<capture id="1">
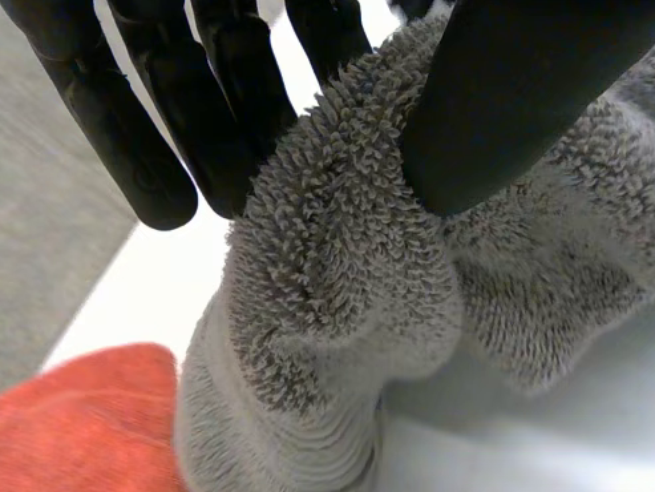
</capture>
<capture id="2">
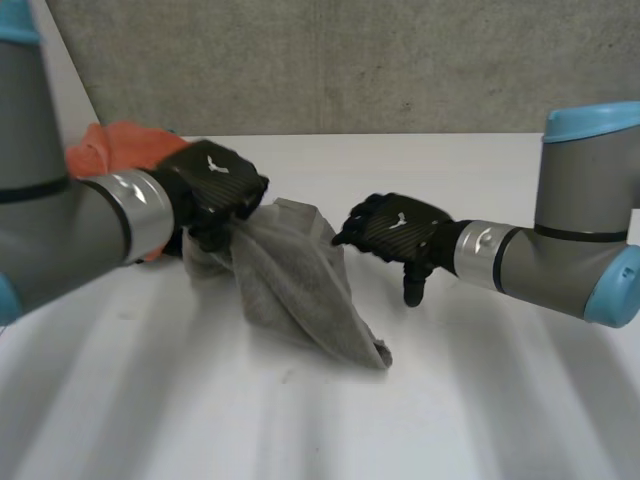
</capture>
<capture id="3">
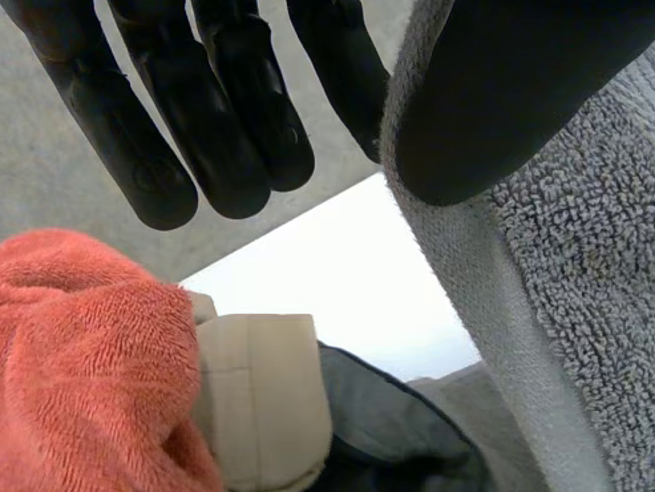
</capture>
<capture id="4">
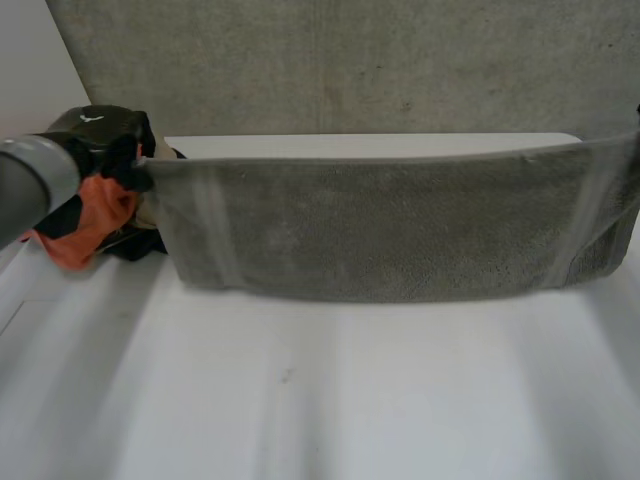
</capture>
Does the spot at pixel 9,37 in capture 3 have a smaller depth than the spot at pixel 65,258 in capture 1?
yes
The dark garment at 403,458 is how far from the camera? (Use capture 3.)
11.2 in
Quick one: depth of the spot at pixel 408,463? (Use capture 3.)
11.2 in
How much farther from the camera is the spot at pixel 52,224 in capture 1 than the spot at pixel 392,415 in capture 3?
13.2 in
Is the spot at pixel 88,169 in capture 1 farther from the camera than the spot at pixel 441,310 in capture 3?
yes
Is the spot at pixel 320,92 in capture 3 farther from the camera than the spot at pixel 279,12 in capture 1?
no
